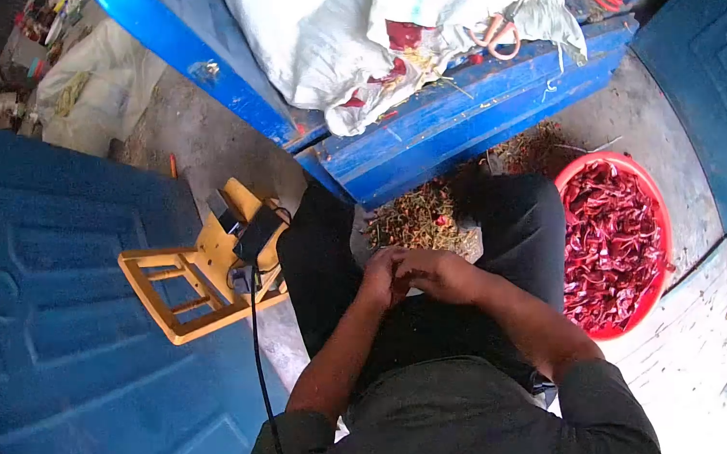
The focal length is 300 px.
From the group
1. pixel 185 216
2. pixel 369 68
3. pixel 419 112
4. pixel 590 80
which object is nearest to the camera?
pixel 369 68

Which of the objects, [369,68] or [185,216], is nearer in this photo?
[369,68]

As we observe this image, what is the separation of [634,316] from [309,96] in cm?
120.1

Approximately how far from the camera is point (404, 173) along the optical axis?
2.088 ft

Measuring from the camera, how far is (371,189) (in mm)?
641

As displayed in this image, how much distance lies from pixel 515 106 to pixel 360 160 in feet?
1.230

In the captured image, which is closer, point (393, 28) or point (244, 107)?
point (244, 107)

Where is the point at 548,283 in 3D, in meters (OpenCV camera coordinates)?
(0.341, 0.107, 0.464)

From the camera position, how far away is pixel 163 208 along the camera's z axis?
3.140ft

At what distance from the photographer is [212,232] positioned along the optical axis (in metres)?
0.777

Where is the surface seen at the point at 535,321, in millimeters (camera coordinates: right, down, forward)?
(252, 143, 369)

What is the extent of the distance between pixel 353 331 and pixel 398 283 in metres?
0.118

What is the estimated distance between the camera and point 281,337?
42.11 inches

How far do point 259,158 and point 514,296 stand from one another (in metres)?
1.023

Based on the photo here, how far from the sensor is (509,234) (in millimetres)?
501

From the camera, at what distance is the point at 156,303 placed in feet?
1.644

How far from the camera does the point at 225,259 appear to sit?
0.774 meters

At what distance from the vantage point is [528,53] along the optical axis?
40.8 cm

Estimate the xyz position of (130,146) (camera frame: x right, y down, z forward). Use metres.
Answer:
(-1.379, -0.455, 1.288)

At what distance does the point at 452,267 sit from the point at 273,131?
1.101 ft

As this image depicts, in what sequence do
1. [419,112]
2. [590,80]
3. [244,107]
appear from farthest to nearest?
[590,80] > [419,112] > [244,107]

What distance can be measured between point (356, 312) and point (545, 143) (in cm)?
94.4

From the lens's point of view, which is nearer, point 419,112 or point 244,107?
point 244,107
